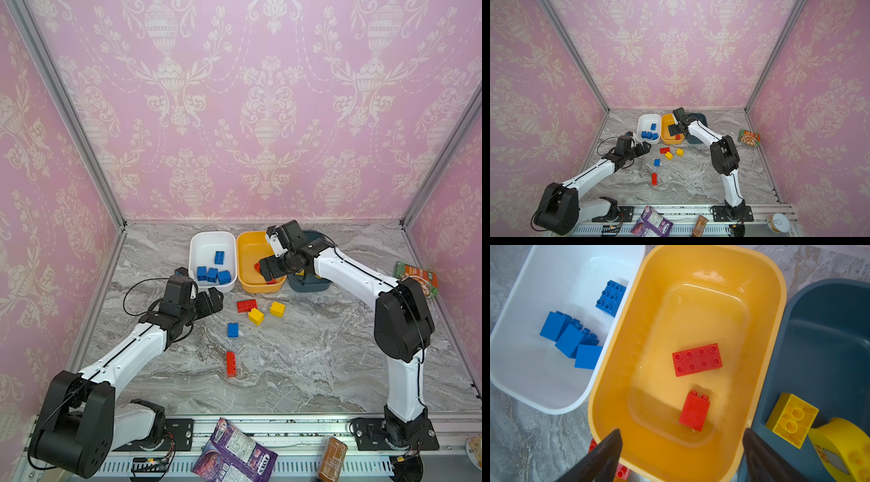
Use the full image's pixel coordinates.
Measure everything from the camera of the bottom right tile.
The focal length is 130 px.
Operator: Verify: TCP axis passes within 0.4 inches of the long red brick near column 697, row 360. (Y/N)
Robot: N
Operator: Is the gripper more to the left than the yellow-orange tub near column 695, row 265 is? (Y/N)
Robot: Y
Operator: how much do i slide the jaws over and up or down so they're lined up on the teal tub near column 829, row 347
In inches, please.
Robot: 7.9 right; 0.8 up
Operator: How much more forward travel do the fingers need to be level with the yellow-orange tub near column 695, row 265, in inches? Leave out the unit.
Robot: 6.0
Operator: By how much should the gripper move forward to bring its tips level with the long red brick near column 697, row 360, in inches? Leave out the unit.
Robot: 3.9
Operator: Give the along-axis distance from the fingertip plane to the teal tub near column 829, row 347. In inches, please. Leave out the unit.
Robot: 4.1
